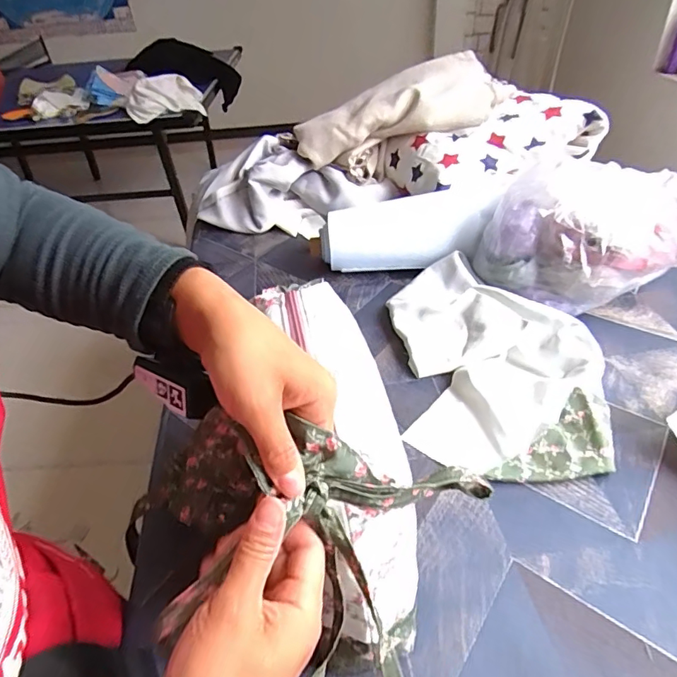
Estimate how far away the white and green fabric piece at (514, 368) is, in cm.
68.3
